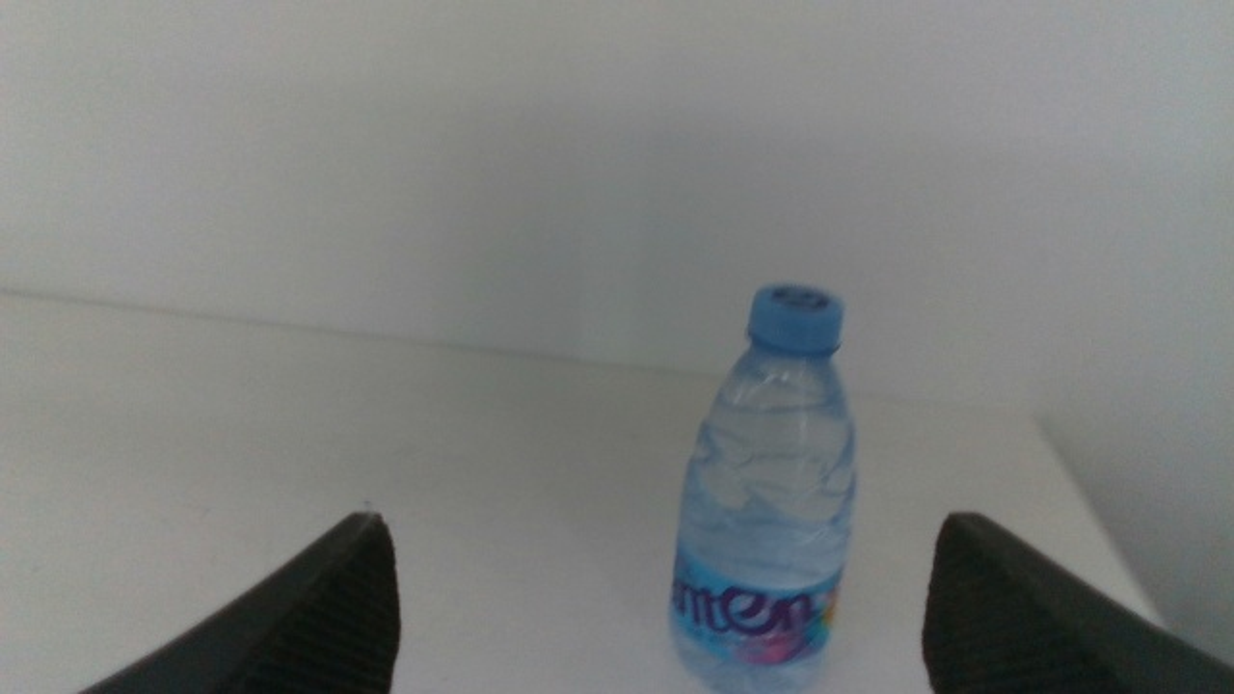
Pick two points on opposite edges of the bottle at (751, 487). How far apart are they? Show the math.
Physical span ≈ 6.4 cm
Endpoints: (683, 478), (855, 502)
Apparent span = √((855 − 683)² + (502 − 478)²) = 174 px
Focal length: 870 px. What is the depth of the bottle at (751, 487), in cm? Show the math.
Depth = focal length × physical span ÷ apparent span = 870 × 6.4 ÷ 174 = 32.0 cm
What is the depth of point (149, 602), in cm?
37.0
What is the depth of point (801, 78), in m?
0.517
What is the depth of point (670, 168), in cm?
54.7
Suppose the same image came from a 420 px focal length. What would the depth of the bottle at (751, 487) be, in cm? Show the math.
Depth = focal length × physical span ÷ apparent span = 420 × 6.4 ÷ 174 = 15.4 cm
